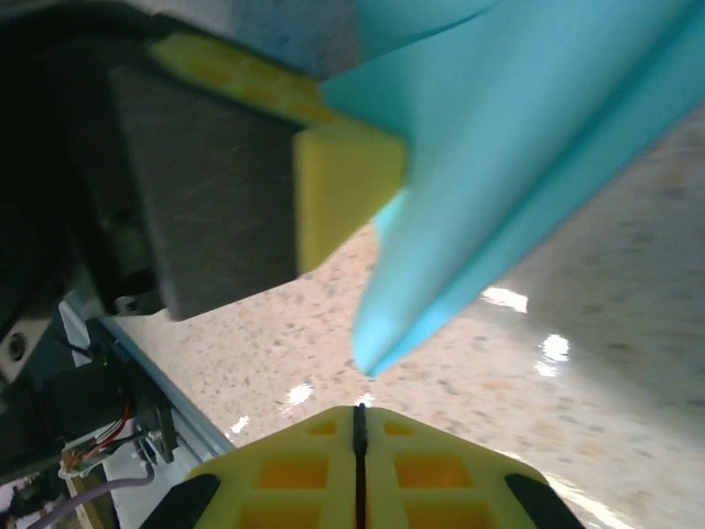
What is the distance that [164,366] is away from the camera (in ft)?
1.107

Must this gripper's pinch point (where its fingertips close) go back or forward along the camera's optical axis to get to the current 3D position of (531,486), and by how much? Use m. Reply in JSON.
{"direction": "back", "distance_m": 0.034}

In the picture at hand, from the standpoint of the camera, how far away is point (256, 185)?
3.44 inches

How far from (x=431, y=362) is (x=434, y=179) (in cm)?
5.6

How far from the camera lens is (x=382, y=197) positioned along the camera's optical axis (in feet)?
0.369

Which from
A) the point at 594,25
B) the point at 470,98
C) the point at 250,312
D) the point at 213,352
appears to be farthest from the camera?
the point at 213,352

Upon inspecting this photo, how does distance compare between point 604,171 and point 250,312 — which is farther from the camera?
point 250,312

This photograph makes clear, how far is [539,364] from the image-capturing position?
106 millimetres

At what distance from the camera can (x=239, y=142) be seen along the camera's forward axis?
0.267 feet

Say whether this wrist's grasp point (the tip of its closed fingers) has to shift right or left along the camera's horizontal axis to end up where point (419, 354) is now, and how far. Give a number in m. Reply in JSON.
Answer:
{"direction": "right", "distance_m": 0.019}

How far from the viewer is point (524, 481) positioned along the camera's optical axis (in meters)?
0.060

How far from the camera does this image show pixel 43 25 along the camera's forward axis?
0.081 metres

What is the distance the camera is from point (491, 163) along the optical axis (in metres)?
0.096

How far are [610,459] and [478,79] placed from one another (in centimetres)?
9.2

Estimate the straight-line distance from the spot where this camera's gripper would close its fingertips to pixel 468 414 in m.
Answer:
0.047

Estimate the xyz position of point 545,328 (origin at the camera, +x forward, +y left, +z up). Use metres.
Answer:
(0.102, -0.046, -0.014)

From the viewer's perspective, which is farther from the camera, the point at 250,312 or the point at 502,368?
the point at 250,312

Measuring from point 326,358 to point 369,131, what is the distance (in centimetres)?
9.8

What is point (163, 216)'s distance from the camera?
8.7cm

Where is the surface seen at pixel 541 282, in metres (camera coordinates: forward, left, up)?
(0.100, -0.044, -0.003)

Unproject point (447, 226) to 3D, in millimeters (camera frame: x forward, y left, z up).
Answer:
(108, -23, 11)

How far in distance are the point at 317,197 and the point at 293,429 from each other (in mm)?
46

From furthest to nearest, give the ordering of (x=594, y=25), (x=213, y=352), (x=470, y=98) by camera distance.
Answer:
(x=213, y=352) > (x=470, y=98) > (x=594, y=25)

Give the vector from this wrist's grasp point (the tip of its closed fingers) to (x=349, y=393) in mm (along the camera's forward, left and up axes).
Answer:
(74, 3, -14)

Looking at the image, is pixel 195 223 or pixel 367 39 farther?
pixel 367 39

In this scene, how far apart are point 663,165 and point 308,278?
117mm

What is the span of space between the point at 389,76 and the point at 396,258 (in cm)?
4.9
